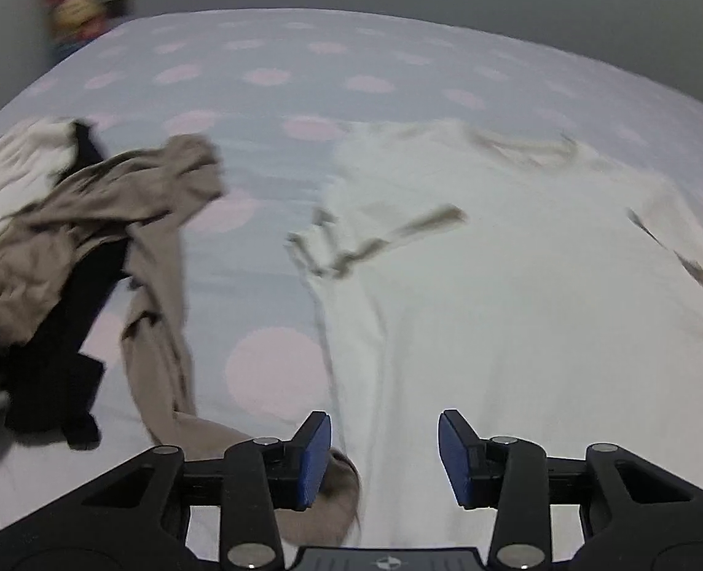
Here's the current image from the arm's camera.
Input: How much further from the camera does the surface at (x=579, y=131) appear to be than the surface at (x=584, y=336)? [centimetres] Answer in JSON.
Output: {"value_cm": 28.1}
Input: How much further from the camera does the surface at (x=50, y=156) appear to be than the surface at (x=321, y=328)? [centimetres] Answer in JSON.
Output: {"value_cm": 8.2}
Input: How far into the scene is the surface at (x=51, y=156), counting from the camera? [centimetres] Answer in JSON.
Output: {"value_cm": 41.0}
Input: How much distance separates the camera from the surface at (x=426, y=286)? [centimetres] Answer in JSON.
Output: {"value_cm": 35.7}
Input: Could you estimate how far the surface at (x=75, y=182) is from the camera? [centimetres] Answer in JSON.
Output: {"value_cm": 35.9}
